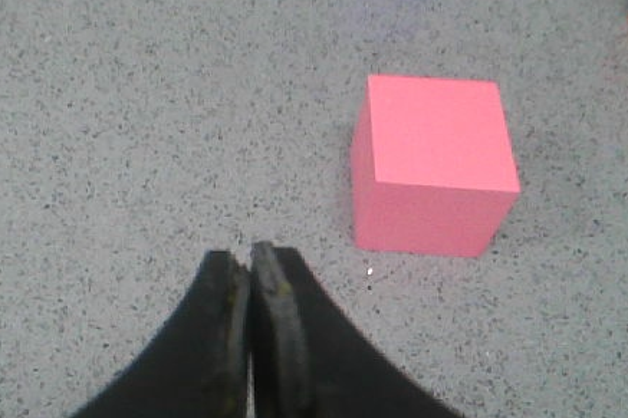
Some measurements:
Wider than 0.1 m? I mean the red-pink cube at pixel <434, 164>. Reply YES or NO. NO
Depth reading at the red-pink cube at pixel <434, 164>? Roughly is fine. 0.30 m
